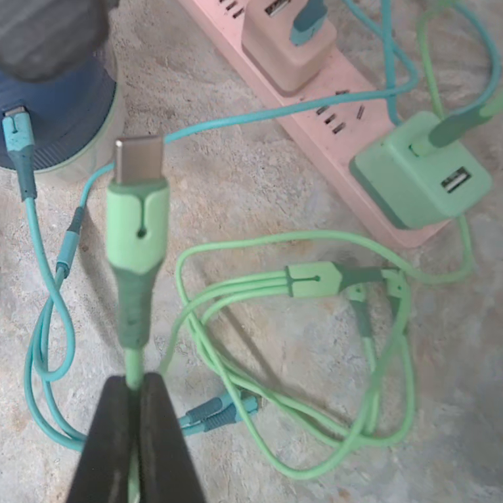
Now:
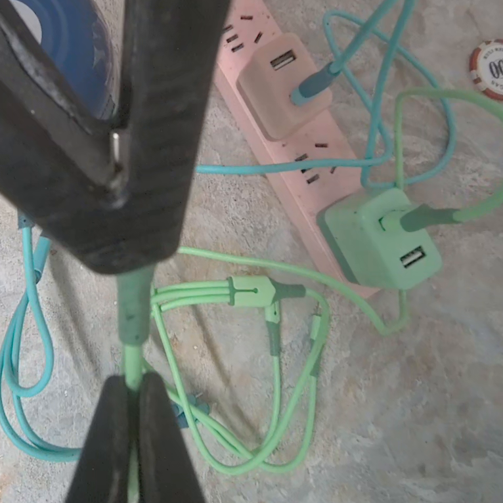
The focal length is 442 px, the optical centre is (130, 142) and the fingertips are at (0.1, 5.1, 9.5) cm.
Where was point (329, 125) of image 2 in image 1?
[349, 72]
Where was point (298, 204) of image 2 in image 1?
[327, 157]
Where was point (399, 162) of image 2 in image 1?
[433, 92]
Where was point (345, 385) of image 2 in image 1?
[417, 349]
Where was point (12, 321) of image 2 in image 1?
[41, 312]
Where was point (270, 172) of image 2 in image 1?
[281, 117]
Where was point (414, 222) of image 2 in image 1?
[444, 135]
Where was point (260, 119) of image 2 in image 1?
[269, 74]
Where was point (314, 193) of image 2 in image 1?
[343, 142]
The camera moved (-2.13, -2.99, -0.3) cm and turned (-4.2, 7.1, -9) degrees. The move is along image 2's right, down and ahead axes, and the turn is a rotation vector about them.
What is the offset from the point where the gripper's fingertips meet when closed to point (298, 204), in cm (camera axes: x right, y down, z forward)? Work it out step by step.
Same point in image 1: (327, 157)
Lens distortion: small
Without the rotation = (327, 157) rotated by (4.2, -7.1, 9) degrees = (262, 150)
Shift in y = 150 - 204 = -54 px
Pixels from centre = 150 - 142 = 8 px
Depth = (focal length × move down - pixels from centre × move ahead) / shift = (442 × (-2.99) - 8 × (-0.3)) / (-54) = (-1321.58 - (-2.4)) / (-54) = -1319.18 / (-54) = 24.4 cm
Right of the camera ≈ 9.3 cm
Down from the camera ≈ 3.2 cm
Offset = (right, down, depth) - fingertips = (9.3, 3.2, 24.4) - (0.1, 5.1, 9.5) = (9.2, -1.9, 14.9) cm
Between the fingers? no
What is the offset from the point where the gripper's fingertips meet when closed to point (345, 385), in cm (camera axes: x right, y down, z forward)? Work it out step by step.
Same point in image 1: (417, 349)
Lens distortion: small, but non-square pixels can throw off triangulation
Depth by eye ≈ 26.0 cm
Right of the camera ≈ 12.7 cm
Down from the camera ≈ 13.3 cm
Offset = (right, down, depth) - fingertips = (12.7, 13.3, 26.0) - (0.1, 5.1, 9.5) = (12.6, 8.2, 16.5) cm
Between the fingers? no
